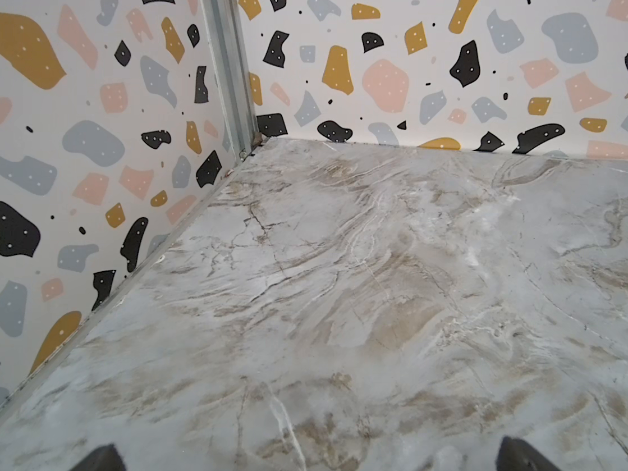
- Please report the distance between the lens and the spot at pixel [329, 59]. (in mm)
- 483 mm
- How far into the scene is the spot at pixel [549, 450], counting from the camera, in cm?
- 18.6 cm
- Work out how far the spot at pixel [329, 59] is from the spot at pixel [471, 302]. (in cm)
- 34.3 cm
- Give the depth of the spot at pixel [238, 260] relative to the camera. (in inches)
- 12.7 in
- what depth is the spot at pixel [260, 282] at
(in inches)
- 11.8 in
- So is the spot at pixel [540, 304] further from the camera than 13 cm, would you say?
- yes
